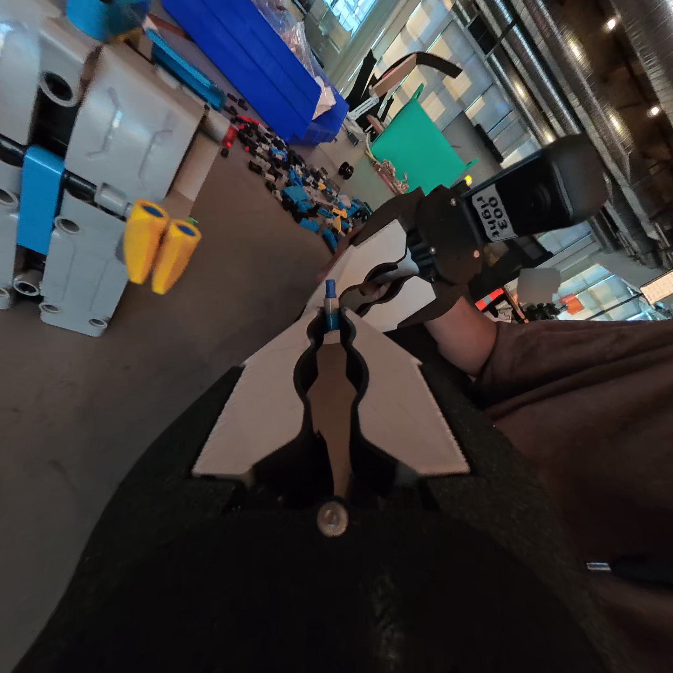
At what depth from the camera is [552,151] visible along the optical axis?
5.58 inches

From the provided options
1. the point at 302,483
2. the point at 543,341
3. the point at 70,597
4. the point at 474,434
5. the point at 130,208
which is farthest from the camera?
the point at 543,341

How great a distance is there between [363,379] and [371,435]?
28 mm

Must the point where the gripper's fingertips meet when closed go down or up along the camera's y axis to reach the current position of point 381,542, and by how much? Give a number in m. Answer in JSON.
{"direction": "down", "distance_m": 0.050}

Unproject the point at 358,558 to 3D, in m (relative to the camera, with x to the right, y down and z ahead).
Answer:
(0.004, 0.037, 0.047)

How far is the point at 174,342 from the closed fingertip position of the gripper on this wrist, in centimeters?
9.7

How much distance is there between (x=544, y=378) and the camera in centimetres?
36.6

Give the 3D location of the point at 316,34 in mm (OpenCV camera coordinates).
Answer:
(-319, -4859, 4543)

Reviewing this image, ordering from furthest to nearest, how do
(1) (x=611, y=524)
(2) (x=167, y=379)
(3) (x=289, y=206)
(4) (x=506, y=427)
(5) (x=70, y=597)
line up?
(3) (x=289, y=206) → (4) (x=506, y=427) → (1) (x=611, y=524) → (2) (x=167, y=379) → (5) (x=70, y=597)

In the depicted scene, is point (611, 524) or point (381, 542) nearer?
point (381, 542)

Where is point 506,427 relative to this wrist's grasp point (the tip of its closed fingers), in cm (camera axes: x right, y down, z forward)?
(19.6, 12.0, 17.3)

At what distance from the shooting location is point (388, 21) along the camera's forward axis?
4.589 meters

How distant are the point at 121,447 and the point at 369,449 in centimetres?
11.6

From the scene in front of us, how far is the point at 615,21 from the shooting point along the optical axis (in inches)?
122.55

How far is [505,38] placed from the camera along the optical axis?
4.222 m

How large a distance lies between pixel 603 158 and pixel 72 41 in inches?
254.10

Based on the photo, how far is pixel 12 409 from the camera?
0.106 m

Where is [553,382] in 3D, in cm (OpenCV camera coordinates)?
(25.9, 5.4, 33.6)

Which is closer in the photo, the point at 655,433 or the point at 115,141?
the point at 115,141

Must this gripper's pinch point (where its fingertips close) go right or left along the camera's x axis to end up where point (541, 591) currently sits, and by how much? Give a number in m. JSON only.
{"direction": "right", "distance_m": 0.031}

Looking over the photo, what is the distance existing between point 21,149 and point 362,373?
0.117 metres

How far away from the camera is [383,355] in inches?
3.89

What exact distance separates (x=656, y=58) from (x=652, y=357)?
13.505 ft

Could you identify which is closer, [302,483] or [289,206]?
[302,483]

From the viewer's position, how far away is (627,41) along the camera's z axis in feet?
10.270

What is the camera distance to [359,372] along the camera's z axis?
10.0 centimetres

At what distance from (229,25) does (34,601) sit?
0.651 metres
